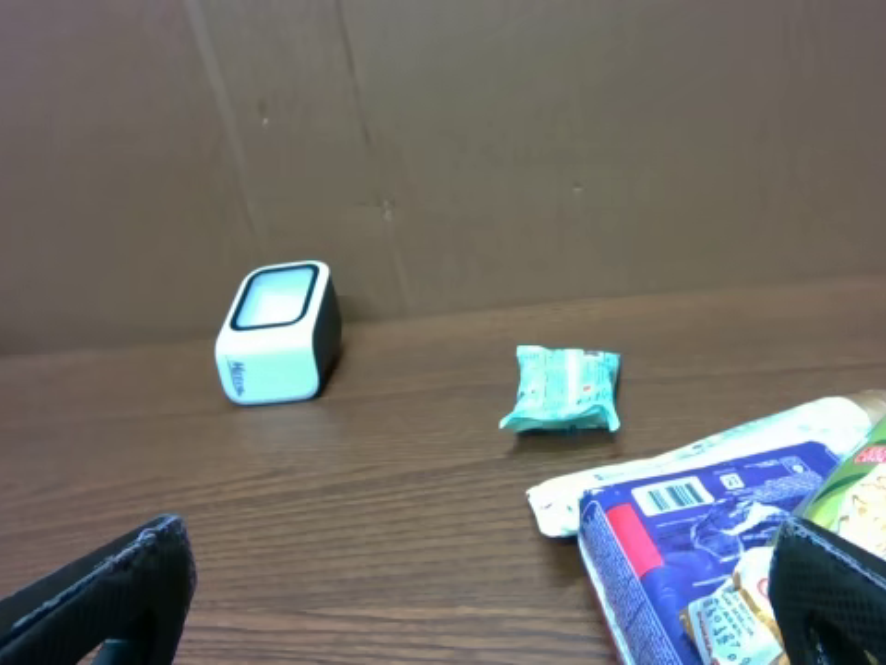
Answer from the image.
(1) hmm, the teal packet at 567,375... left of my hand or right?
Solution: right
(2) From the tips of the fingers, how far forward along the approach axis is the teal packet at 567,375 (cm)?
Solution: 32.4
(3) Estimate the left/right move needed to align the gripper with the barcode at 674,495. [cm]
Solution: 8.9 right
(4) How far is it, along the gripper's heading, from the fingertips to the barcode at 674,495 (cm)?
Solution: 14.5
